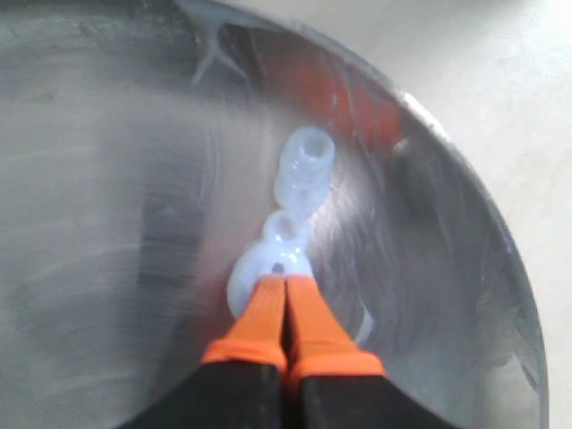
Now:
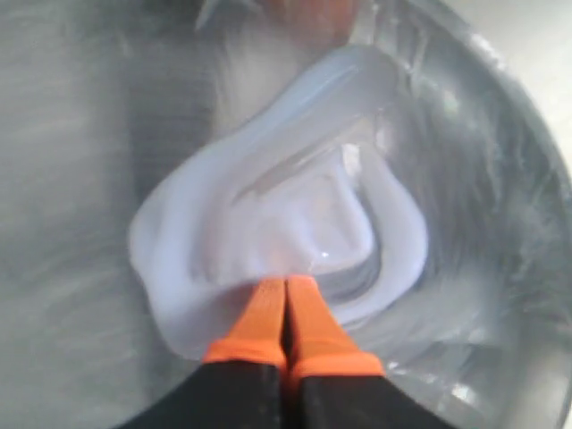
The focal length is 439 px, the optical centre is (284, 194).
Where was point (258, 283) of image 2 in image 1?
moved
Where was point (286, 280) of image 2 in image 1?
moved
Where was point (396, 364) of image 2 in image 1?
hidden
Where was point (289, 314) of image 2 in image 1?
on the gripper
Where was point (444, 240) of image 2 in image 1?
[406, 238]
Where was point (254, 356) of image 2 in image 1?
on the gripper
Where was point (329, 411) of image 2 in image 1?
on the gripper
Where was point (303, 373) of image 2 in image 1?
on the gripper
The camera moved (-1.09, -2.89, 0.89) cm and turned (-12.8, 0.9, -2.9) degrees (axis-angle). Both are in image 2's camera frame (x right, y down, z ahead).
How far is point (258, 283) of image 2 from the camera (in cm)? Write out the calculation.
Same point in image 1: it moved, so can't triangulate
Depth by eye ≈ 11.1 cm
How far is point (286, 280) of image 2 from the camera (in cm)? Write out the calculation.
Same point in image 1: it moved, so can't triangulate
Depth by eye ≈ 11.3 cm
